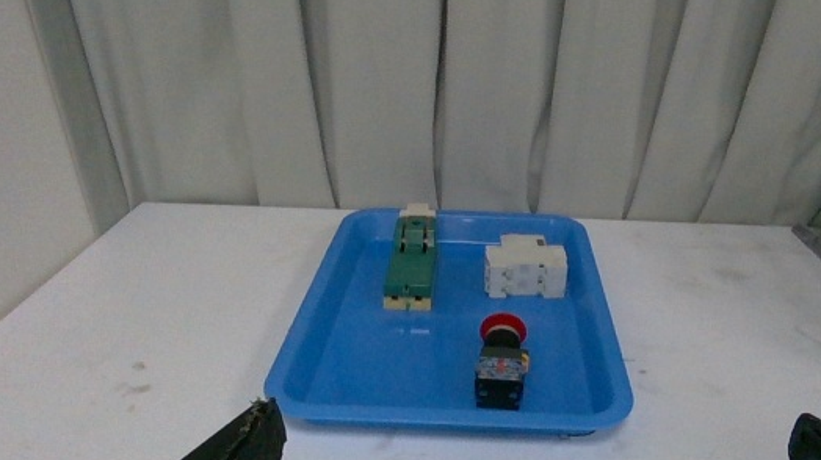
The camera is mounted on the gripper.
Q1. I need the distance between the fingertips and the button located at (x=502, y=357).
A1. around 14.5 inches

